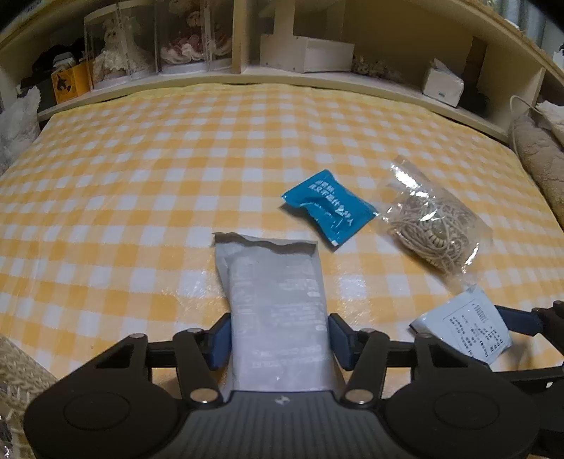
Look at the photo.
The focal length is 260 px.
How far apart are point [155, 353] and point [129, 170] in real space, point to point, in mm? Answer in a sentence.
Measured in 3D, the distance from point [155, 353] to point [129, 170] is 235 millimetres.

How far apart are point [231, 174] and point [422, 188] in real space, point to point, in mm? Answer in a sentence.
Measured in 3D, the distance from point [231, 174] to point [422, 188] is 185 millimetres.

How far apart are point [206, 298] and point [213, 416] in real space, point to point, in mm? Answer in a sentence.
Measured in 3D, the distance from point [206, 298] to point [213, 416] is 128 millimetres.

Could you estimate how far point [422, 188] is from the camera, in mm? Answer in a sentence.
The camera sees point [422, 188] at a depth of 219 millimetres.

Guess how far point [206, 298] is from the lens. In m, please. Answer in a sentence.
The z-distance from the camera to point [206, 298] is 0.175 metres.

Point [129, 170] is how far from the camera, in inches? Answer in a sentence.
Point [129, 170] lies at roughly 9.5 inches from the camera.

